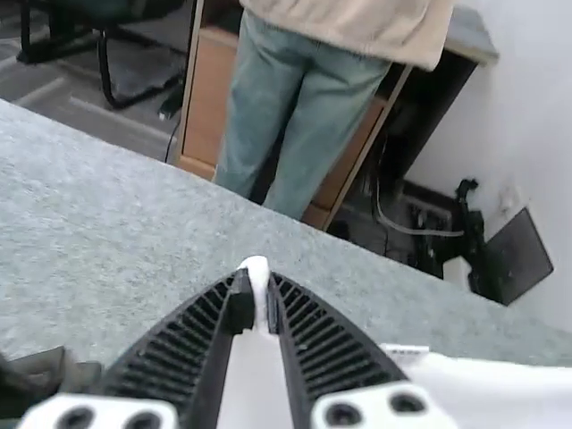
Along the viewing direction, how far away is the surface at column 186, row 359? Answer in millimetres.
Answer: ~89 mm
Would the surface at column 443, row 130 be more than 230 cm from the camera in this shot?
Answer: no
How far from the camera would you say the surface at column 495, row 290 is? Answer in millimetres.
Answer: ~1260 mm
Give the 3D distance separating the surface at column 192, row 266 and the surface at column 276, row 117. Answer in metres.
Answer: ~0.584 m
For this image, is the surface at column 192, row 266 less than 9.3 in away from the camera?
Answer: no
